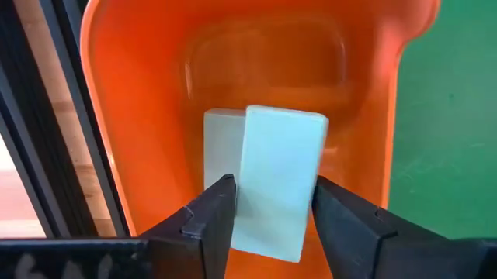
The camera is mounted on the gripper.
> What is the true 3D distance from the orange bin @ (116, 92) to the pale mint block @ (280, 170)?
Around 6.5 centimeters.
